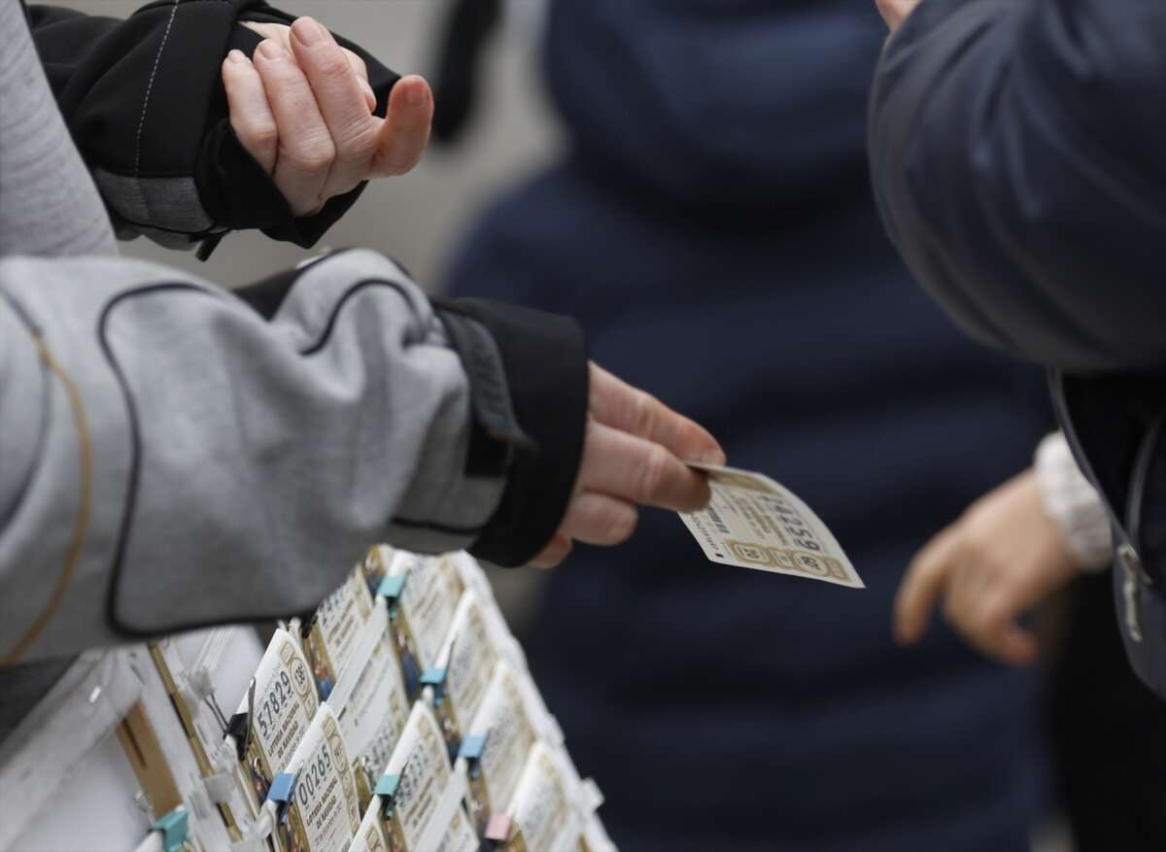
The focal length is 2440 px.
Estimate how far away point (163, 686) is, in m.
1.015
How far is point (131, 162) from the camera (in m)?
1.053
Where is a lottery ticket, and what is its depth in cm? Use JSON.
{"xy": [372, 701], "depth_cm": 110.7}
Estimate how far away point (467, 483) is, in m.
0.941
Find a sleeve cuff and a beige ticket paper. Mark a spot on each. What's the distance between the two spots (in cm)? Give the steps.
Sleeve cuff: pixel (523, 419), depth ~ 95.2 cm
Beige ticket paper: pixel (766, 528), depth ~ 101.0 cm
Difference in the image plane ~ 10.9 cm
Depth difference = 101.0 - 95.2 = 5.8 cm
Total distance = sqrt(difference in the image plane**2 + depth difference**2) = sqrt(10.9**2 + 5.8**2) = 12.3 cm
